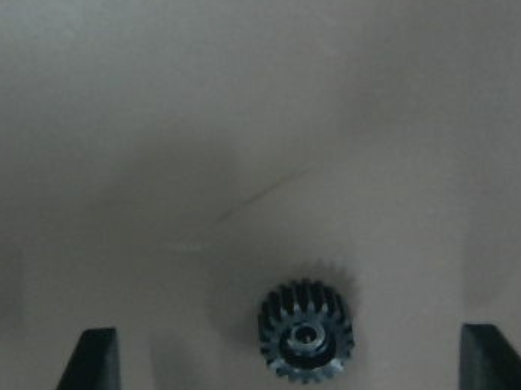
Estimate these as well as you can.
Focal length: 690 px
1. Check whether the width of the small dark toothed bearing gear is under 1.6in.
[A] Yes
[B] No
[A] Yes
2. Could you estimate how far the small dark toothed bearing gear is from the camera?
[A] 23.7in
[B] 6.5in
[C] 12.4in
[B] 6.5in
